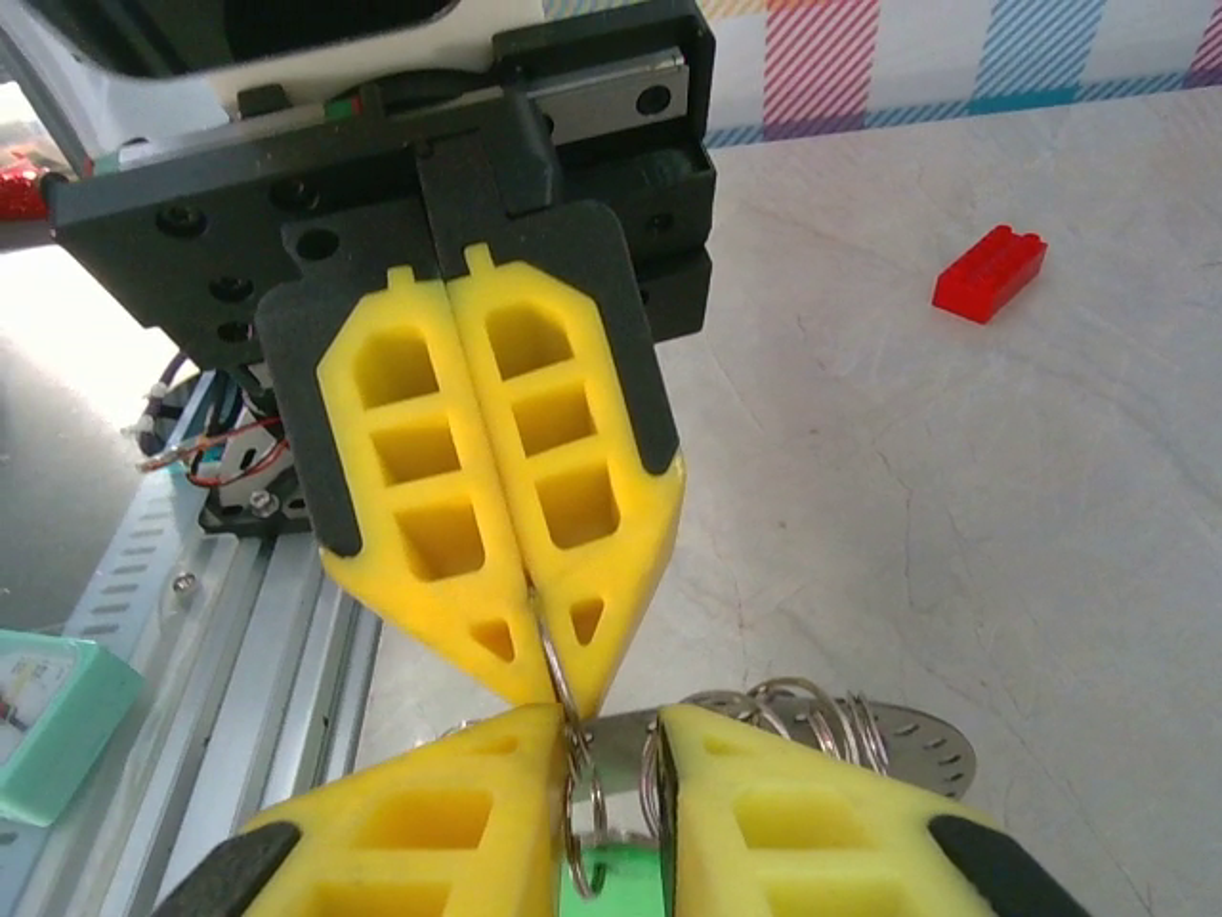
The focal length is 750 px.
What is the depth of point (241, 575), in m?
0.347
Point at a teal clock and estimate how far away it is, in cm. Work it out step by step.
Position in the image: (65, 692)
Edge pixels: (71, 640), (71, 797)
Size in pixels = 797 − 640 = 157 px
Physical size ≈ 5.7 cm
Distance = focal length × physical size / size in pixels = 750 × 5.7 / 157 = 27.2 cm
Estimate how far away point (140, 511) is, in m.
0.383
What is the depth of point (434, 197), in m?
0.105
